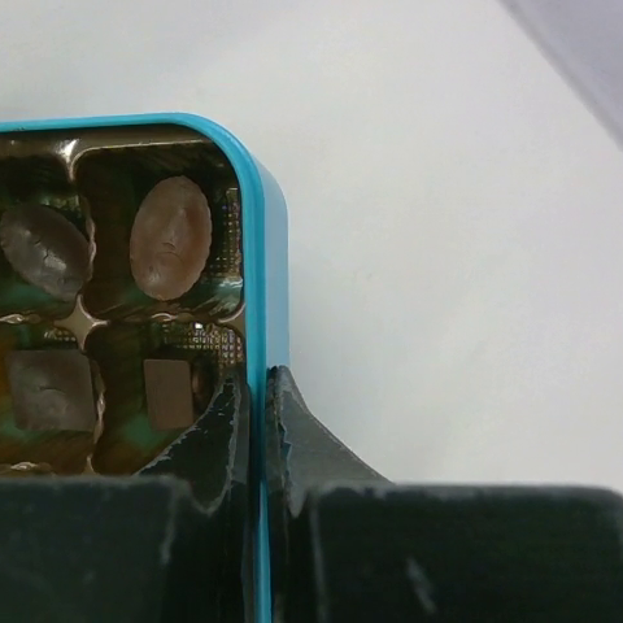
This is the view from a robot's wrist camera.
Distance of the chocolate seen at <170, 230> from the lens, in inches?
Around 6.6 inches
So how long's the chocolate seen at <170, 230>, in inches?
Around 1.4 inches
